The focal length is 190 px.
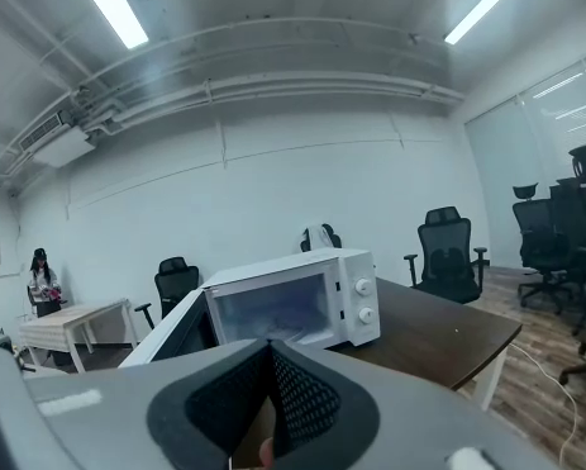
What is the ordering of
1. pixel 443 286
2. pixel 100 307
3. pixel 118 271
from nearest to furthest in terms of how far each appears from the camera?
pixel 443 286 < pixel 100 307 < pixel 118 271

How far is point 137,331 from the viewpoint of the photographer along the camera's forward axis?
187.7 centimetres

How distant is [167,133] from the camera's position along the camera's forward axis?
2.077 metres

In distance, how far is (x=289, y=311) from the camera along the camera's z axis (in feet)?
1.997

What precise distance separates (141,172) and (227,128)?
4.123 feet

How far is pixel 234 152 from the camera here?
2205 mm

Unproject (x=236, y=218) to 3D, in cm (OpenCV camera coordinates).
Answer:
(-65.6, -19.7, 215.7)

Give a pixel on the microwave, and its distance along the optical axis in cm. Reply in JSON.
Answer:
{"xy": [290, 298], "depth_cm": 61.7}

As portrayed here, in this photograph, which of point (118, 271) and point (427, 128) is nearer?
point (118, 271)

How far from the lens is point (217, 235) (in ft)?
6.937

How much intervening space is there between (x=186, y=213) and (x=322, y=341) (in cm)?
215.7

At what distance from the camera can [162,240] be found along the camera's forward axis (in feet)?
6.585

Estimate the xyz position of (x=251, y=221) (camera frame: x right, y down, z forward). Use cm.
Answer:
(-48.0, -16.5, 218.0)

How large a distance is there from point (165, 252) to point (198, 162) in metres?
1.175

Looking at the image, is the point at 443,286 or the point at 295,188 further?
the point at 295,188

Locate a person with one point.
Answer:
[41, 276]

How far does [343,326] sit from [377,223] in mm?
2160

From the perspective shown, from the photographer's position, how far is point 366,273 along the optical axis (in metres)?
0.471

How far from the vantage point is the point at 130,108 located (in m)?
1.492
